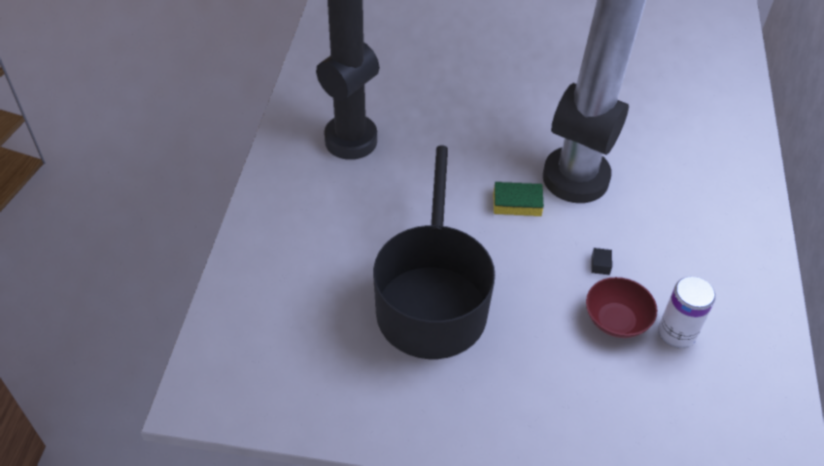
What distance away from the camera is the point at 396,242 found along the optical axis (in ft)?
4.947

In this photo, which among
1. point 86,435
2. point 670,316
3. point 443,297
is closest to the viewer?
point 670,316

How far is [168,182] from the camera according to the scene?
2862mm

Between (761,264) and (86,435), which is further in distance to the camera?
(86,435)

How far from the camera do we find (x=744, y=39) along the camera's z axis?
80.31 inches

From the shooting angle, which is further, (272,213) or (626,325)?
(272,213)

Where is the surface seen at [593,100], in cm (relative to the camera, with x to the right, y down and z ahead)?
(31.6, -23.1, 154.5)

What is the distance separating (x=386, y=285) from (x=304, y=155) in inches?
14.43

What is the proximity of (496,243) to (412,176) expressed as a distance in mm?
228

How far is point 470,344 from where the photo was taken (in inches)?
58.43

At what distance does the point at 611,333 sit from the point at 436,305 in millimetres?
300

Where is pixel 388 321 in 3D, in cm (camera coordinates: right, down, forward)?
(-3.9, 14.5, 144.8)

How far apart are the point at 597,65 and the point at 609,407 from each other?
22.38 inches

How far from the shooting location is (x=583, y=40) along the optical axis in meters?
2.026

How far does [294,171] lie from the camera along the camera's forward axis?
1.746 meters

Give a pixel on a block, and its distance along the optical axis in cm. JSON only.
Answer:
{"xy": [601, 261], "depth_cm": 158.6}

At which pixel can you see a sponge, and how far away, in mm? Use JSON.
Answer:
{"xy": [518, 199], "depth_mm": 1668}

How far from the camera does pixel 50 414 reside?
232.6cm

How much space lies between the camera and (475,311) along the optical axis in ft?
4.606
